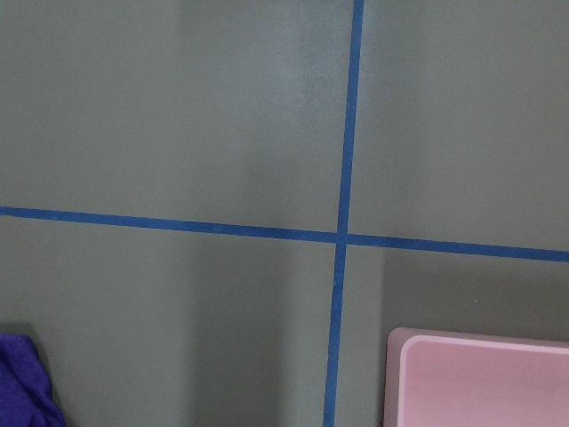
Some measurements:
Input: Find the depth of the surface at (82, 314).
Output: approximately 406 millimeters
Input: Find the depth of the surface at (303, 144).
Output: approximately 411 millimeters
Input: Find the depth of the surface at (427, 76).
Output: approximately 411 millimeters
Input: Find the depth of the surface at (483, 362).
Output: approximately 368 millimeters
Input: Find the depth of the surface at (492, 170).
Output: approximately 395 millimeters
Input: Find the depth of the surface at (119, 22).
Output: approximately 443 millimeters
